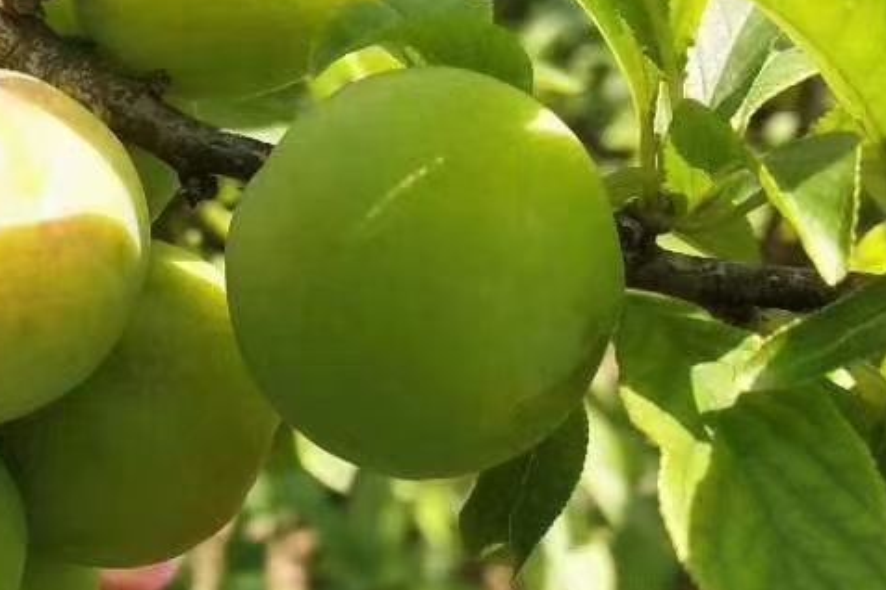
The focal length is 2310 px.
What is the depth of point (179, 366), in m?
0.265
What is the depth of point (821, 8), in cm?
21.4
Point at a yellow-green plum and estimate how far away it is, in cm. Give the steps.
Location: (424, 269)
Endpoints: (387, 468), (467, 73)
Apparent size = √((467 - 387)² + (468 - 73)²) = 403 px
Real size ≈ 4.1 cm
Depth = focal length · real size / apparent size = 2310 · 4.1 / 403 = 23.5 cm
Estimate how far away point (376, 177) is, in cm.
23.1
